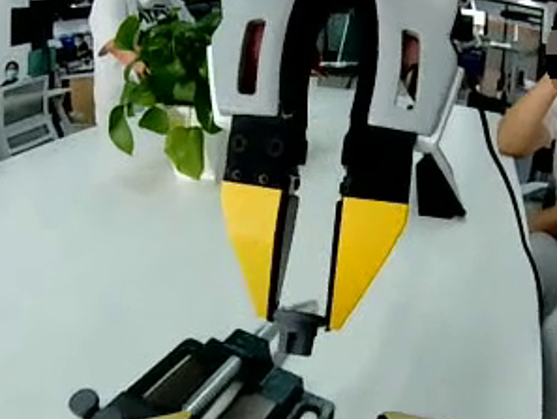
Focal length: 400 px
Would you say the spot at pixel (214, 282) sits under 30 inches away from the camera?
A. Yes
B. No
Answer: A
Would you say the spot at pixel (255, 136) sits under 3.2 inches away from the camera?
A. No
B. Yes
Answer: A
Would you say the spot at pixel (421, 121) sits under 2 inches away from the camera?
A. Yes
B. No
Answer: B
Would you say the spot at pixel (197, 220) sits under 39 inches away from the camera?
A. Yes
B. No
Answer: A
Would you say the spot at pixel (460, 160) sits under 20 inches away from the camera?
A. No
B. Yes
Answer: A
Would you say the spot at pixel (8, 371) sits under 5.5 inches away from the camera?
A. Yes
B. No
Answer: B
